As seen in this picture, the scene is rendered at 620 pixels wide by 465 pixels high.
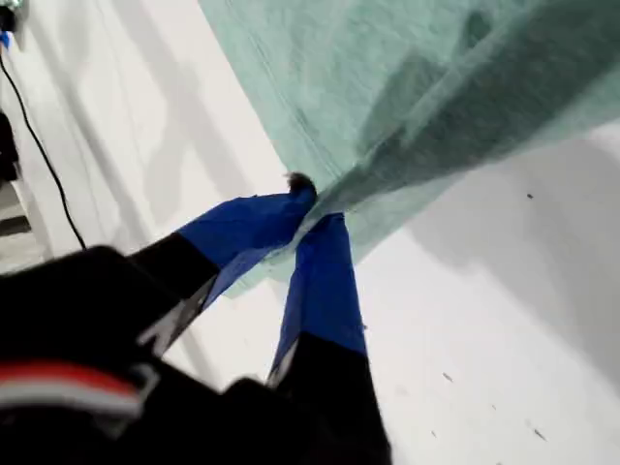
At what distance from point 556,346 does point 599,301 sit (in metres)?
0.024

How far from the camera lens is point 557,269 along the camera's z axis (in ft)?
0.519

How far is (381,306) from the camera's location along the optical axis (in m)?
0.219

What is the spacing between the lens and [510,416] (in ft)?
0.622

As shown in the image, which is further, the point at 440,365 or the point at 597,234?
the point at 440,365

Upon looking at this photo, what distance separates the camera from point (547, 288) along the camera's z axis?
16.2 cm

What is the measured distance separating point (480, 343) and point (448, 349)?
0.64 inches

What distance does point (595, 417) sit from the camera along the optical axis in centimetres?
16.5

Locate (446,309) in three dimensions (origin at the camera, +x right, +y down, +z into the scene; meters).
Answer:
(0.057, 0.031, 0.194)

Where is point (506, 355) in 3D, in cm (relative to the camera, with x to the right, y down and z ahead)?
(7.5, 4.6, 18.1)

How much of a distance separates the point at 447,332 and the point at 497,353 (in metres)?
0.021

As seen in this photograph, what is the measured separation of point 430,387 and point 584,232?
9.8 cm

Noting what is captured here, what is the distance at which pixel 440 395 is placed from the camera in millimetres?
210

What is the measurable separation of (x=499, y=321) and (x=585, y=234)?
0.152 feet

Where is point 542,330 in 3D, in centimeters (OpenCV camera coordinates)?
(8.3, 3.5, 16.8)

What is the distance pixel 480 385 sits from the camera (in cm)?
19.4

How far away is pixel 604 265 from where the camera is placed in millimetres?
147

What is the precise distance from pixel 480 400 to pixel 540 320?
0.162 ft

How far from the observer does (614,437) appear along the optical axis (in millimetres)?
163
